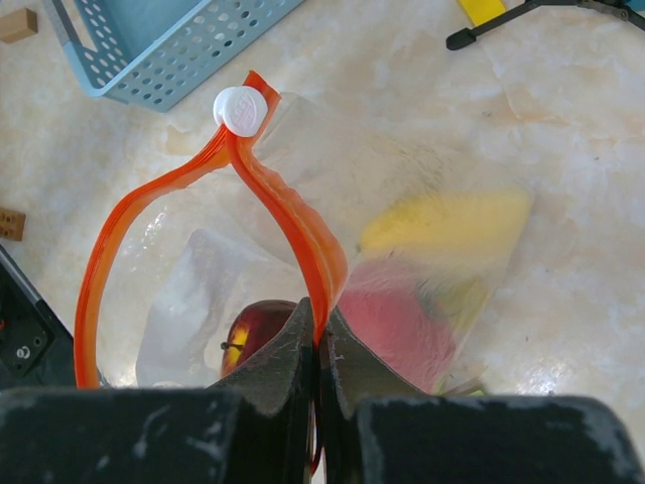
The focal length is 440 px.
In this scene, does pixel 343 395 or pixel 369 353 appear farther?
pixel 369 353

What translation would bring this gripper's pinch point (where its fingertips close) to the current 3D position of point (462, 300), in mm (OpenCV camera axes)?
(113, 26, 199)

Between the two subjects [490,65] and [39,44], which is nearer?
[490,65]

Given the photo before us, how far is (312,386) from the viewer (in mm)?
99

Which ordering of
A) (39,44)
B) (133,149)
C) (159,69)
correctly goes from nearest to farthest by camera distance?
(159,69), (133,149), (39,44)

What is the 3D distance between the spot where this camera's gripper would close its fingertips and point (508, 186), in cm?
25.0

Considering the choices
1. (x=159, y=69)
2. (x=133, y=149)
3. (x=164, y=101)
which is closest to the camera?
(x=159, y=69)

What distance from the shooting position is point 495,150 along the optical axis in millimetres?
345

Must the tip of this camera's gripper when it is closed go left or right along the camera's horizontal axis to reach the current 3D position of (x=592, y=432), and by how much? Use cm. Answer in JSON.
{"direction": "right", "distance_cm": 2.1}

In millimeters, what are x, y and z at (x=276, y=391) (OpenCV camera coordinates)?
(-8, 25, 73)

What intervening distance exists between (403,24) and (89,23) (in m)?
0.299

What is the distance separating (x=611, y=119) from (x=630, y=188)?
0.053 meters

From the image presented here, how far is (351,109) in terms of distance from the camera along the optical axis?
0.385 metres

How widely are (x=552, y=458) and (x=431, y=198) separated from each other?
33.9 centimetres

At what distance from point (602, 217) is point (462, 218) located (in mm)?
101

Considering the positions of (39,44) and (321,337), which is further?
(39,44)

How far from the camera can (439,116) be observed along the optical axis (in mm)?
360

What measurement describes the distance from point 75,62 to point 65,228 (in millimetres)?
196

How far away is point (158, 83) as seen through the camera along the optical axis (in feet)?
1.302

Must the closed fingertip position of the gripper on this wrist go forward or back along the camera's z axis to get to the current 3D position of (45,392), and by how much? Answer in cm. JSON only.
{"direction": "back", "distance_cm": 11.5}

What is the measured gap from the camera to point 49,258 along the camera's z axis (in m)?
0.496

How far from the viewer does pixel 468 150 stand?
0.351 m

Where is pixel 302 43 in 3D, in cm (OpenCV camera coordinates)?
(-1.8, -18.3, 40.3)

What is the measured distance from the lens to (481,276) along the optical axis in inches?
13.56

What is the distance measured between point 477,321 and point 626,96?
0.201 m

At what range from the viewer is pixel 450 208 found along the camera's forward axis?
352 mm

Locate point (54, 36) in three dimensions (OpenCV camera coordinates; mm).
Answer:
(-309, -237, 505)
